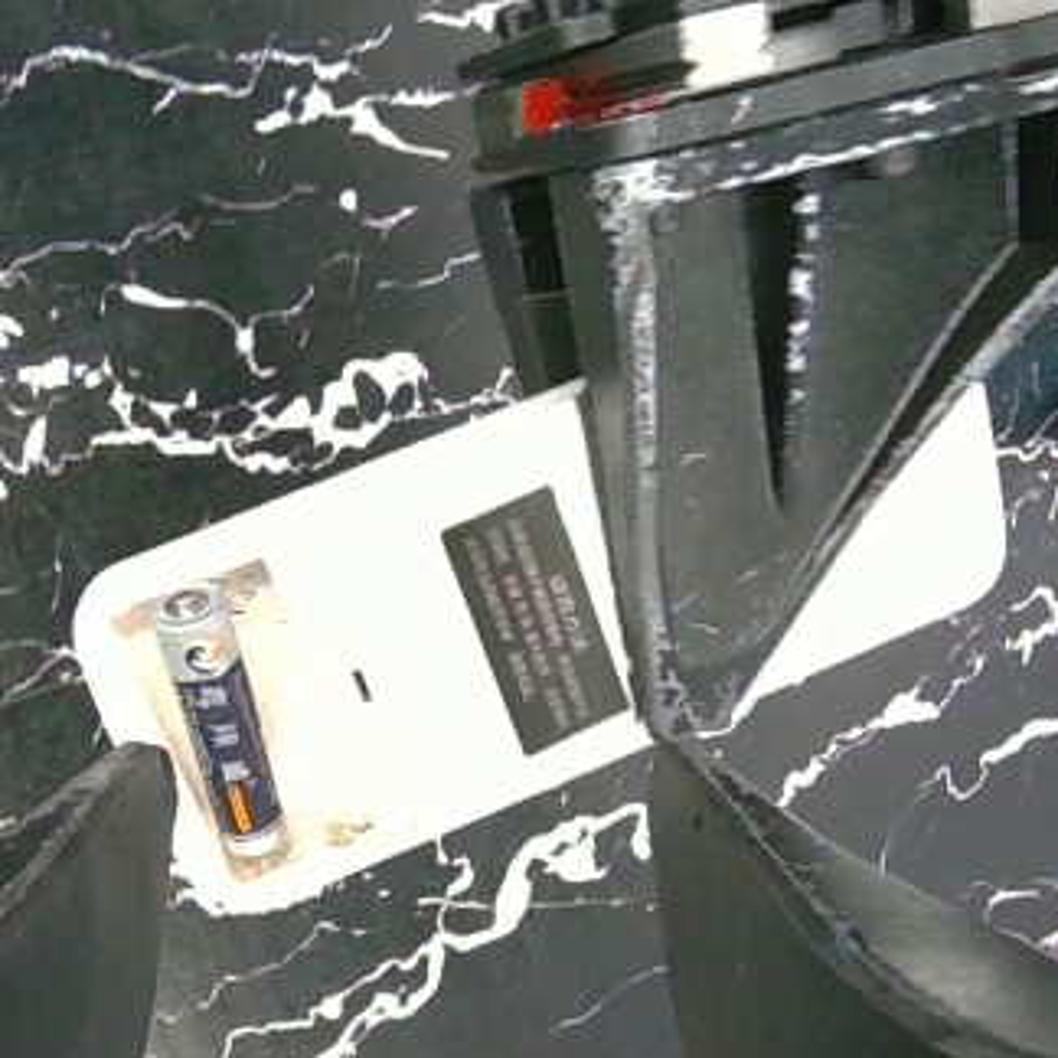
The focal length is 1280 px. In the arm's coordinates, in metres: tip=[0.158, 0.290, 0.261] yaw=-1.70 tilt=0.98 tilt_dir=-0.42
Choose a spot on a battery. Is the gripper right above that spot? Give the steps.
Battery: at (197, 638)
Where the gripper would land: (327, 760)
Offset right in the image ~ -0.019 m
Offset up in the image ~ 0.017 m
Image right, in the arm's axes = (cos(yaw), sin(yaw)) = (cos(-1.70), sin(-1.70)) = (-0.129, -0.992)
Image up, in the arm's axes = (-sin(yaw), cos(yaw)) = (0.992, -0.129)
Move = offset right * image right + offset up * image up = -0.019 * (-0.129, -0.992) + 0.017 * (0.992, -0.129) = (0.019, 0.017) m
Target = tip + move = (0.158, 0.290) + (0.019, 0.017) = (0.177, 0.307) m
Distance to move = sqrt(0.019**2 + 0.017**2) = 0.025 m
Lined up (within 0.02 m)? 0.025 >= 0.02, so no
